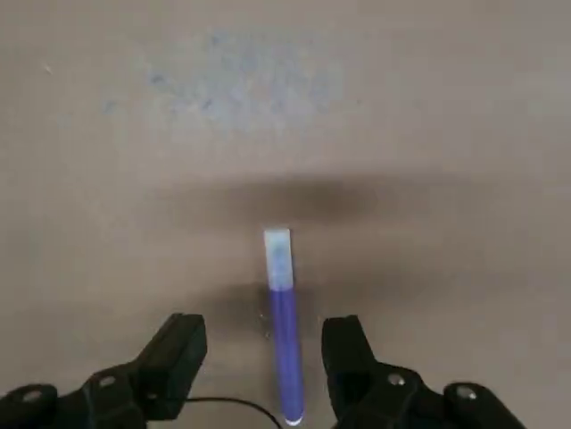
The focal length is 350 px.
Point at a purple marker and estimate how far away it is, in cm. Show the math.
Pixel: (277, 239)
Opposite edges: (274, 328), (296, 326)
Span in pixels = sqrt((296 - 274)^2 + (328 - 326)^2) = 22 px
Actual span ≈ 1.4 cm
Depth = focal length * actual span / span in pixels = 350 * 1.4 / 22 = 22.3 cm
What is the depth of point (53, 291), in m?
0.224
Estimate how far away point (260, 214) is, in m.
0.214
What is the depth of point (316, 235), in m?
0.217
